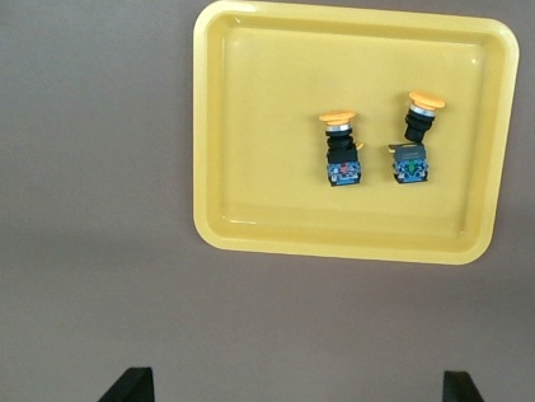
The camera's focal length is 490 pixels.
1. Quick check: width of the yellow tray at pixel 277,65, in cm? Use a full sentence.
The yellow tray at pixel 277,65 has a width of 33.0 centimeters.
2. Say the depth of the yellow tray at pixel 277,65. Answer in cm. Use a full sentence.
Seen from the camera, the yellow tray at pixel 277,65 lies at a depth of 53.0 centimeters.
